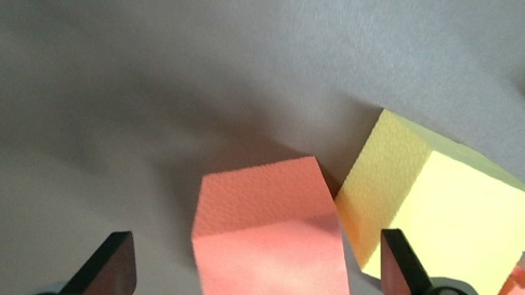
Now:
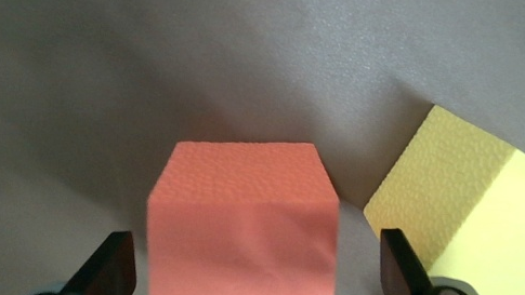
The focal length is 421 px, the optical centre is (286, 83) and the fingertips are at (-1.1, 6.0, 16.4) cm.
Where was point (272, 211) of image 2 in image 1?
[286, 228]
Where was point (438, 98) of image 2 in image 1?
[391, 98]
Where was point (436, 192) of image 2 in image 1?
[382, 186]
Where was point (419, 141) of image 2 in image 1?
[372, 141]
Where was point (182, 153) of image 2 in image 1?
[209, 188]
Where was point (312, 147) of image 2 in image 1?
[313, 160]
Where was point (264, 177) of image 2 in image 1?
[278, 199]
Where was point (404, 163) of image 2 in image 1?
[362, 161]
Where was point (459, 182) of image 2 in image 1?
[396, 177]
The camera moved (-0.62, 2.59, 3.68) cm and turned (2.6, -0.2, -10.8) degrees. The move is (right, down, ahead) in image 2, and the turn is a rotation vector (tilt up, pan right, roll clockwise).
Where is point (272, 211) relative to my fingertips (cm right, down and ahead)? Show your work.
Match in image 1: (286, 228)
Lens distortion: small
Without the rotation = (286, 228) rotated by (-2.6, 0.2, 10.8) degrees = (258, 247)
Parallax in y = 247 − 211 = 36 px
Pixels from centre = 247 − 83 = 164 px
Depth = (focal length × move down − pixels from centre × move ahead) / parallax = (421 × 2.59 − 164 × 3.68) / 36 = (1090.39 − 603.52) / 36 = 486.87 / 36 = 13.5 cm
Right of the camera = (x − centre x) × depth / focal length = (272 − 286) × 13.5 / 421 = -0.4 cm
Down from the camera = (y − centre y) × depth / focal length = (211 − 83) × 13.5 / 421 = 4.1 cm
Offset = (right, down, depth) − fingertips = (-0.4, 4.1, 13.5) − (-1.1, 6.0, 16.4) = (0.7, -1.9, -2.9) cm
Between the fingers? no
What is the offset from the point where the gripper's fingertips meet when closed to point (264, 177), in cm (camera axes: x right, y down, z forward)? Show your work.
Match in image 1: (278, 199)
Lens distortion: small
Without the rotation = (278, 199) rotated by (-2.6, 0.2, 10.8) degrees = (256, 216)
Parallax in y = 216 − 177 = 39 px
Pixels from centre = 216 − 83 = 133 px
Depth = (focal length × move down − pixels from centre × move ahead) / parallax = (421 × 2.59 − 133 × 3.68) / 39 = (1090.39 − 489.44) / 39 = 600.95 / 39 = 15.4 cm
Right of the camera = (x − centre x) × depth / focal length = (264 − 286) × 15.4 / 421 = -0.8 cm
Down from the camera = (y − centre y) × depth / focal length = (177 − 83) × 15.4 / 421 = 3.4 cm
Offset = (right, down, depth) − fingertips = (-0.8, 3.4, 15.4) − (-1.1, 6.0, 16.4) = (0.3, -2.6, -1.0) cm
Between the fingers? no
